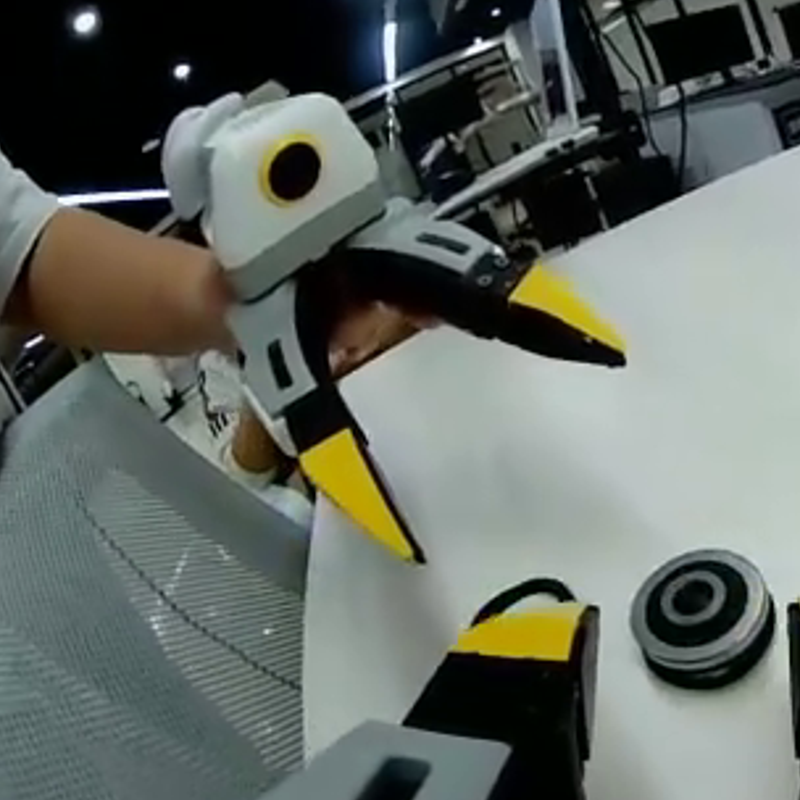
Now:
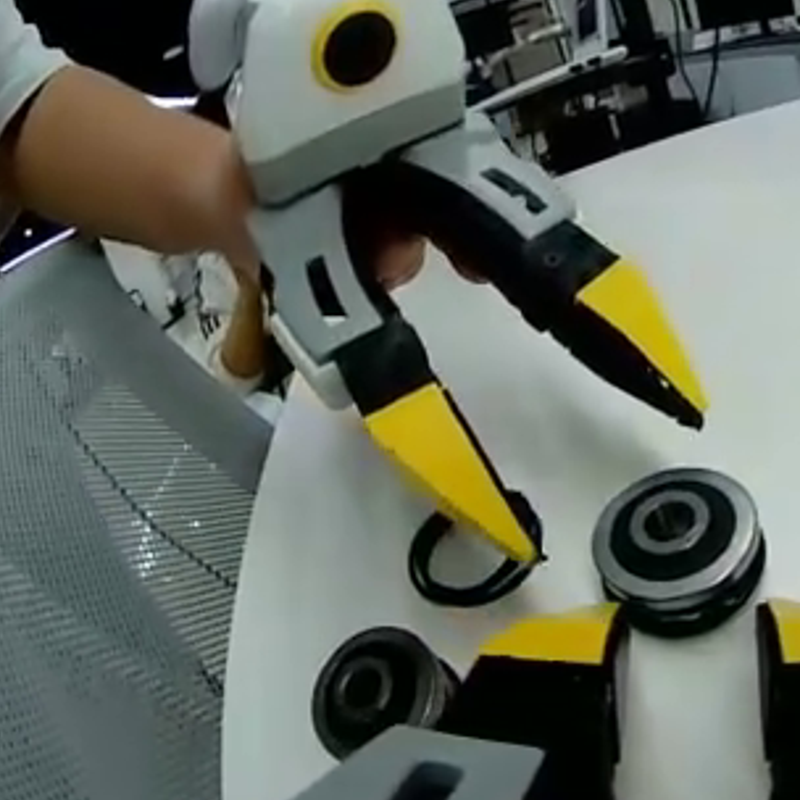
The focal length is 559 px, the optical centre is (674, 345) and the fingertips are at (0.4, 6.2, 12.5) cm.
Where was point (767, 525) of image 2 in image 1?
[774, 588]
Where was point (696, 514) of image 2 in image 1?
[714, 589]
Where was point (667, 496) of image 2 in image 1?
[689, 576]
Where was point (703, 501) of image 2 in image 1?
[719, 578]
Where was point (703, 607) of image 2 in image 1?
[728, 664]
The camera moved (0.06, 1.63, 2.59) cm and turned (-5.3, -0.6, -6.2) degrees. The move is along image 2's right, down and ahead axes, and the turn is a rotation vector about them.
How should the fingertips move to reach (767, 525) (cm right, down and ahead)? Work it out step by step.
Match in image 1: (774, 588)
Lens distortion: too large to triangulate
Depth by eye: about 14.6 cm
Right of the camera: about 2.5 cm
Down from the camera: about 4.9 cm
Offset = (right, down, depth) - fingertips = (2.5, 4.9, 14.6) - (0.4, 6.2, 12.5) = (2.1, -1.3, 2.1) cm
Between the fingers? no
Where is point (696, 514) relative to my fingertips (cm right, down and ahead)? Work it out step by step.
Match in image 1: (714, 589)
Lens distortion: too large to triangulate
Depth by eye: about 13.1 cm
Right of the camera = (x - centre x) * depth / focal length = (696 - 674) * 13.1 / 559 = 0.5 cm
Down from the camera = (y - centre y) * depth / focal length = (514 - 345) * 13.1 / 559 = 4.0 cm
Offset = (right, down, depth) - fingertips = (0.5, 4.0, 13.1) - (0.4, 6.2, 12.5) = (0.1, -2.2, 0.6) cm
Between the fingers? no
